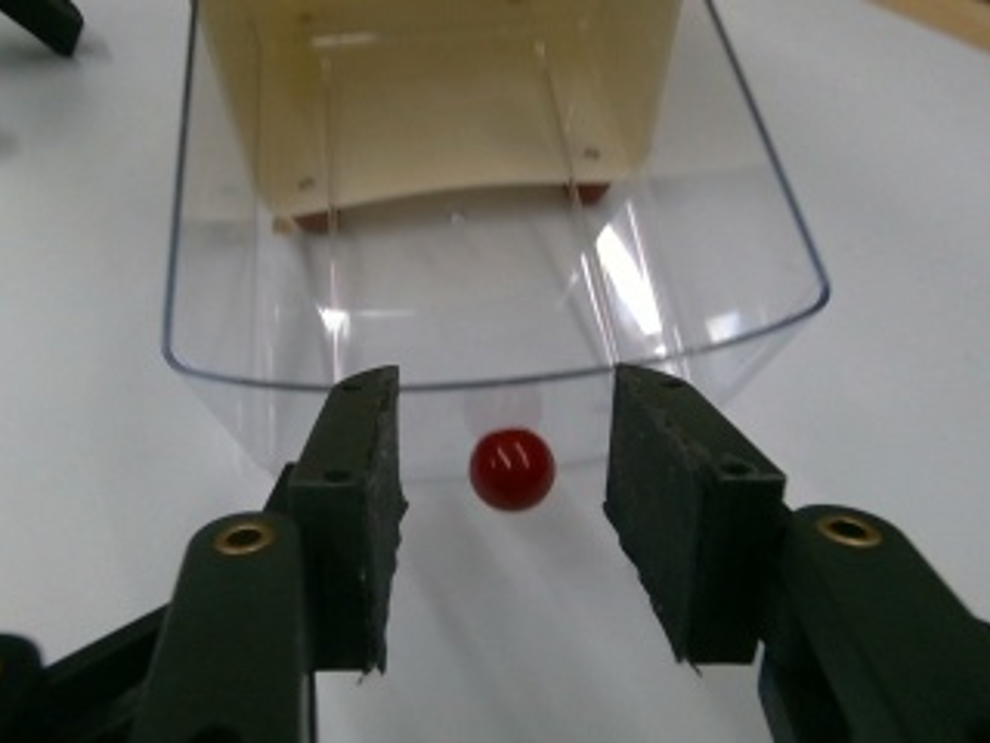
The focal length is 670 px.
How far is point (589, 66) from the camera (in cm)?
25.4
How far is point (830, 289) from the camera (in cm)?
20.4
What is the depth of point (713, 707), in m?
0.137
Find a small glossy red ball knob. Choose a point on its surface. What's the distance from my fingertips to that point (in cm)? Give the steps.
Where the fingertips would meet: pixel (503, 422), depth ≈ 11.2 cm
Small glossy red ball knob: pixel (512, 465), depth ≈ 13.5 cm
Ahead = object depth - fingertip depth = 13.5 - 11.2 = 2.3 cm
Right of the fingertips ≈ 0.4 cm
Down from the fingertips ≈ 1.0 cm
Total distance = √(ahead² + right² + down²) = √(2.3² + 0.4² + 1.0²) = 2.5 cm
